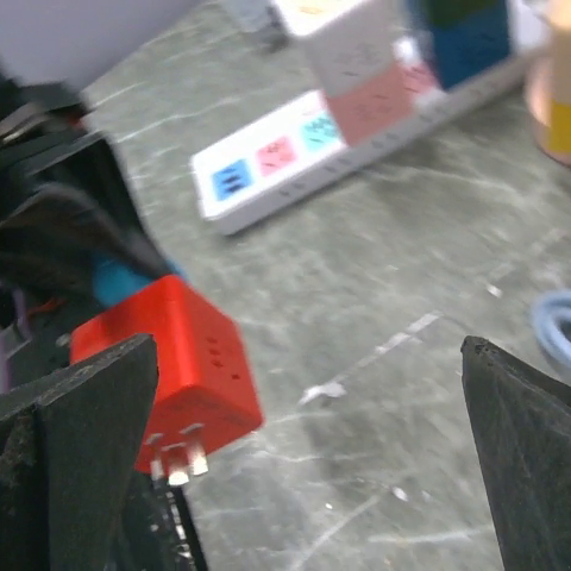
Prompt: In a horizontally flipped copy of this photo, which side would the red plug be on compared with the blue block near <463, 48>, left or right? Return JSON.
Response: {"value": "right"}

Prompt: If you stuck a marker halfway between the pink cube near <371, 107> and the blue block near <463, 48>, which side of the marker would the pink cube near <371, 107> be on, left or right? Return JSON.
Response: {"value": "left"}

Prompt: In a mirror-image copy of this picture, where would the red plug be relative to the pink cube near <371, 107>: left or right? Return JSON.
Response: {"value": "right"}

